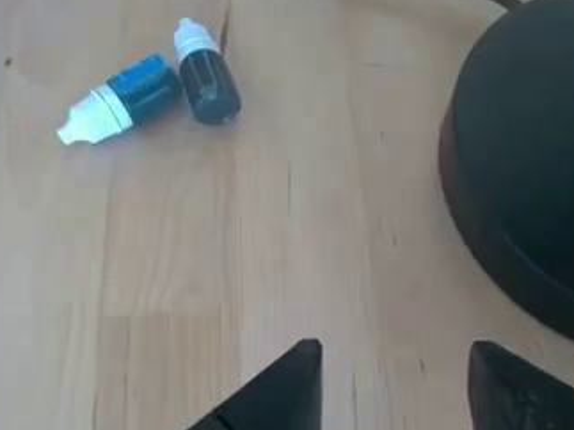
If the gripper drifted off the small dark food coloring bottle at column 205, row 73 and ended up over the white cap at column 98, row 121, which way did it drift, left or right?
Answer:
Left.
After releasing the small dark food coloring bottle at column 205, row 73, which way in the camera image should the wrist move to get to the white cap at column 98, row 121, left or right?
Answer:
Left.
